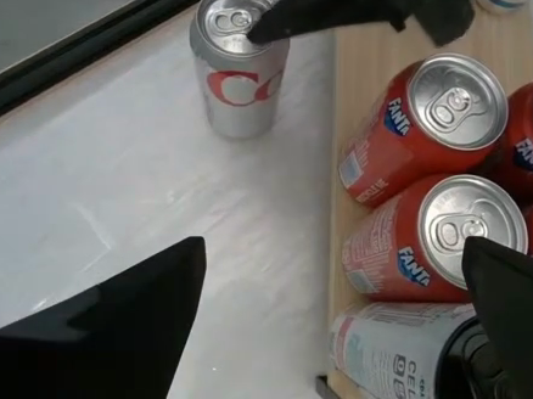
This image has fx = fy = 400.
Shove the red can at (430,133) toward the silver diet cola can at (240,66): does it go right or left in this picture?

Left

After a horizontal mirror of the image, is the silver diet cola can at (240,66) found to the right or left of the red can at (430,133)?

Right

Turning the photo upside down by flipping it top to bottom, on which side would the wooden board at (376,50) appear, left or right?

Right

